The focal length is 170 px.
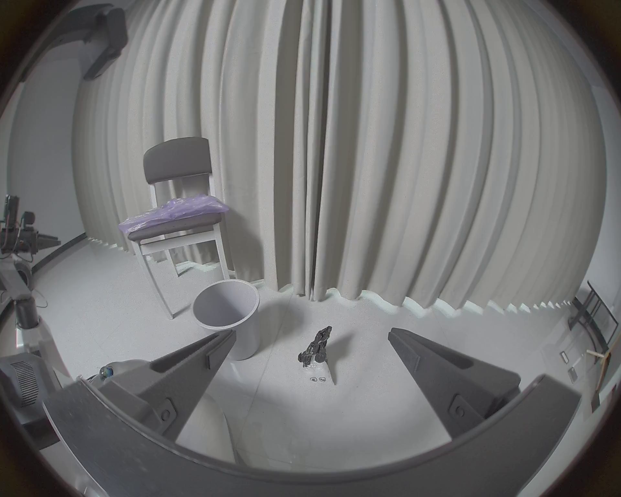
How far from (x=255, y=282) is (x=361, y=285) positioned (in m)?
0.579

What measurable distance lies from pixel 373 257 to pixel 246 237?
24.03 inches

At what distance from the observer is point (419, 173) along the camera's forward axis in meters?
0.524

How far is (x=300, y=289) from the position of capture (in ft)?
2.663

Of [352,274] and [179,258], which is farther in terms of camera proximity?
[179,258]

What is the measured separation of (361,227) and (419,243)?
9.95 inches

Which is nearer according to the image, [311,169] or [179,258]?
[311,169]

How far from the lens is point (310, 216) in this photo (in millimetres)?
611

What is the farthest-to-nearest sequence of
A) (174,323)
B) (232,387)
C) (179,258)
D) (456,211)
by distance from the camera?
(179,258) → (174,323) → (456,211) → (232,387)

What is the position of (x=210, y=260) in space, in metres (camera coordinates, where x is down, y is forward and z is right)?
(0.075, 1.023, -0.671)

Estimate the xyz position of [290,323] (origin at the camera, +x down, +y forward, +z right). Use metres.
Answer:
(0.327, 0.703, -0.087)

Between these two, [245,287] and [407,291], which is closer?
[245,287]

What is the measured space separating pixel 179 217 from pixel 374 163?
738 millimetres

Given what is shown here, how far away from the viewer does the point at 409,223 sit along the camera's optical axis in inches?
23.98

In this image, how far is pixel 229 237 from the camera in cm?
74.3

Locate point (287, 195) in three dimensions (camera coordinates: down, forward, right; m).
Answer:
(-0.222, 0.676, -0.095)

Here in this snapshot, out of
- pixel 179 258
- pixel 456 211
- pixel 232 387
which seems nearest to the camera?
pixel 232 387

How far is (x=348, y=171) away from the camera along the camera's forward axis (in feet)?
1.985

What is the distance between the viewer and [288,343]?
61.1 cm

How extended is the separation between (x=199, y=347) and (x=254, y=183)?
731 millimetres

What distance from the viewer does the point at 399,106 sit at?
436 millimetres

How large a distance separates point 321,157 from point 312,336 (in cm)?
69.2

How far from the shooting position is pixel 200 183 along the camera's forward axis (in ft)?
2.679
